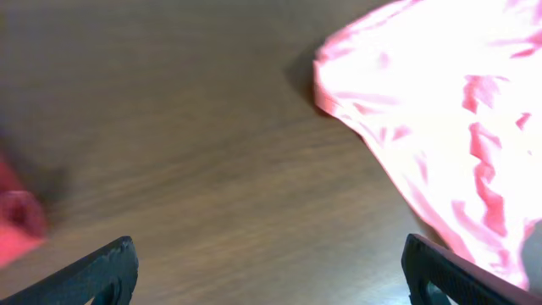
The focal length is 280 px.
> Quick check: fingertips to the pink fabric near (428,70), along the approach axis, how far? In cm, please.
35.8 centimetres
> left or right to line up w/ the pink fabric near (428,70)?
right
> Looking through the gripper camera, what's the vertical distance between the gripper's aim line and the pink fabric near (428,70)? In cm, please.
up 0.2 centimetres
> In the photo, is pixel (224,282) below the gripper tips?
yes
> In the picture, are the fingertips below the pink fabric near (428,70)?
yes
